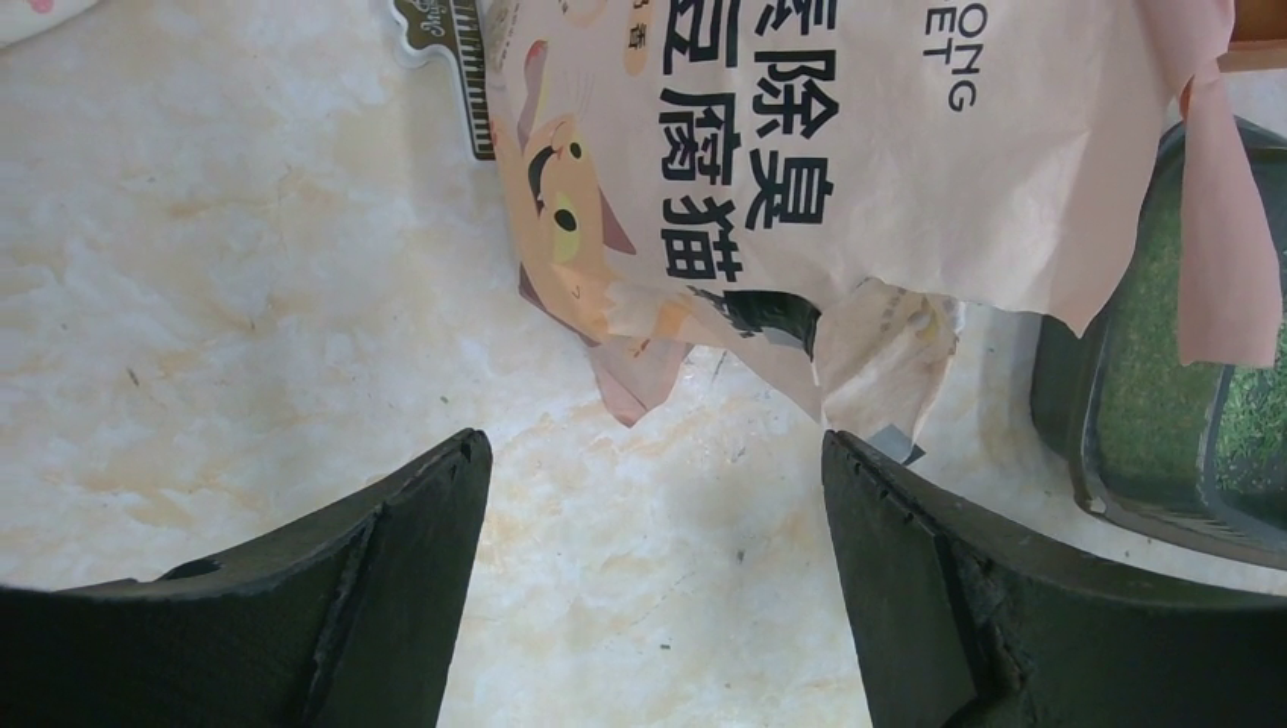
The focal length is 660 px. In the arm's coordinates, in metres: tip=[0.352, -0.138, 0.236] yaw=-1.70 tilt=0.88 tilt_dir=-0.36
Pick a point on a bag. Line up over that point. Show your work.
Bag: pixel (802, 170)
Where the gripper would land: (545, 389)
Offset right in the picture ~ 0.048 m
Offset up in the picture ~ 0.073 m
Picture right, in the arm's axes = (cos(yaw), sin(yaw)) = (cos(-1.70), sin(-1.70)) = (-0.129, -0.992)
Picture up, in the arm's axes = (-sin(yaw), cos(yaw)) = (0.992, -0.129)
Move = offset right * picture right + offset up * picture up = 0.048 * (-0.129, -0.992) + 0.073 * (0.992, -0.129) = (0.066, -0.057) m
New position = tip + move = (0.352, -0.138) + (0.066, -0.057) = (0.418, -0.195) m
Length of the move = sqrt(0.066**2 + (-0.057)**2) = 0.087 m
Lined up already (within 0.02 m)? 0.087 >= 0.02, so no
